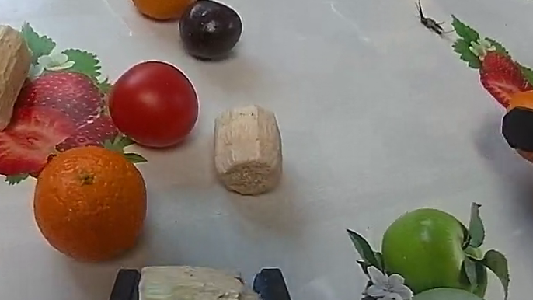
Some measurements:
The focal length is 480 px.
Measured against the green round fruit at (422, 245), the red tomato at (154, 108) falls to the left in the image.
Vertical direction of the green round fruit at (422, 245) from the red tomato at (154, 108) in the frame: down
